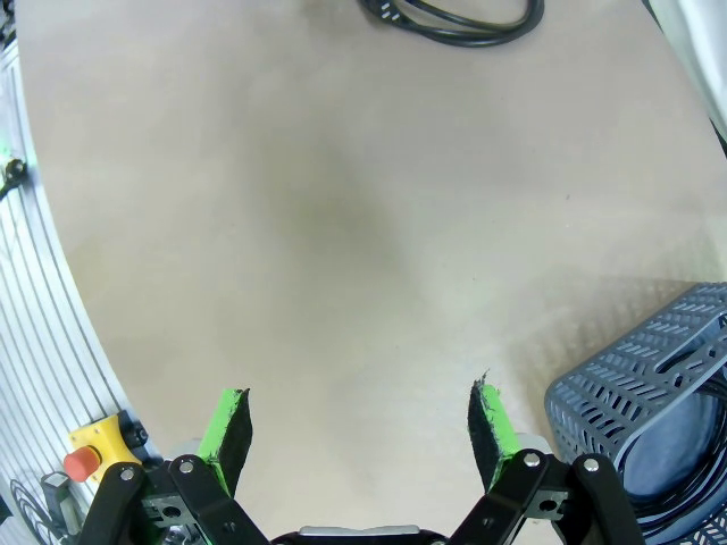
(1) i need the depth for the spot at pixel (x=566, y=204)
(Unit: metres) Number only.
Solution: 0.282
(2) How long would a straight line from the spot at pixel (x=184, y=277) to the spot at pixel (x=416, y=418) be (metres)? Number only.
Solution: 0.205
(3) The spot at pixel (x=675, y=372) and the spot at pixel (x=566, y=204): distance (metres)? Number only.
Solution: 0.149
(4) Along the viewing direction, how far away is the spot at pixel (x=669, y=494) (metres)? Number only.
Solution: 0.288
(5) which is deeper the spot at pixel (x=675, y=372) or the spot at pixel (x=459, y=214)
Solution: spot at pixel (x=459, y=214)
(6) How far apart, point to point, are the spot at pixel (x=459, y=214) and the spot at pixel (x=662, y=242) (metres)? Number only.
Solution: 0.185
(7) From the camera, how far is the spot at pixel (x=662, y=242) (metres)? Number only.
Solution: 0.281
